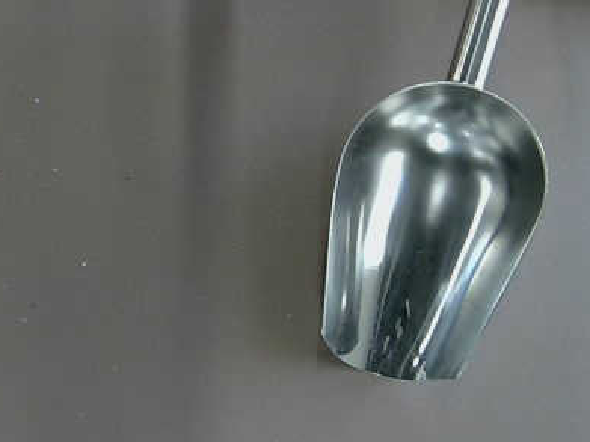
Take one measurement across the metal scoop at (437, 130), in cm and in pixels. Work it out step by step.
Physical span ≈ 8.4 cm
Endpoints: (371, 109), (545, 166)
Span in the image = √((545 - 371)² + (166 - 109)²) = 183 px
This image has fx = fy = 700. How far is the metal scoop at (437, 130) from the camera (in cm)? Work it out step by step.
Distance from the camera = focal length × physical span / span in the image = 700 × 8.4 / 183 = 32.1 cm
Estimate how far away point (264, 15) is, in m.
0.381
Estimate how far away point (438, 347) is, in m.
0.335
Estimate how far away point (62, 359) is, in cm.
35.6
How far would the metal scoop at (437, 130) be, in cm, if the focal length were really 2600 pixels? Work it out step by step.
Distance from the camera = focal length × physical span / span in the image = 2600 × 8.4 / 183 = 119.3 cm
